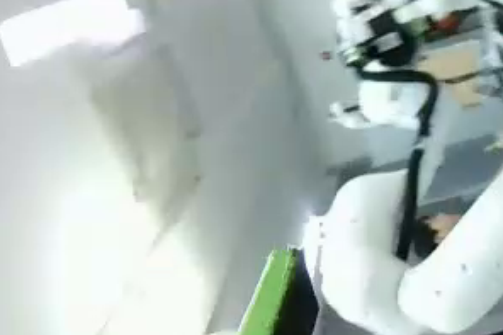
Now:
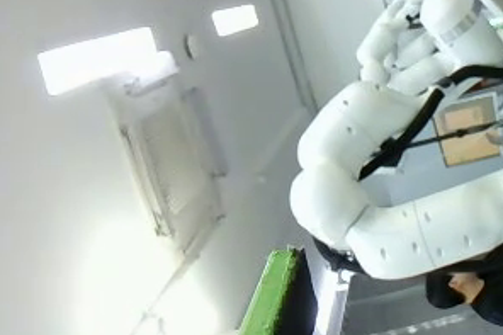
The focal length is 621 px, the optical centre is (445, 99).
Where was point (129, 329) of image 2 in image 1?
[111, 304]
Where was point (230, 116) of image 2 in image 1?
[201, 73]
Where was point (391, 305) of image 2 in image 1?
hidden
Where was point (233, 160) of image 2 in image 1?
[207, 119]
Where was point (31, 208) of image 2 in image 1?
[1, 187]
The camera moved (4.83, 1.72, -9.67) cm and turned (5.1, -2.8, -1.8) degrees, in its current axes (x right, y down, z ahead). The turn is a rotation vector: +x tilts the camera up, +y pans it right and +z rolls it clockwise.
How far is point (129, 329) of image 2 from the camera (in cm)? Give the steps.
In image 1: (111, 304)
Lens distortion: too large to triangulate
Depth by eye ≈ 218.6 cm
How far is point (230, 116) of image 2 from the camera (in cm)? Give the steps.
In image 1: (201, 73)
Lens distortion: too large to triangulate
Depth by eye ≈ 403.0 cm
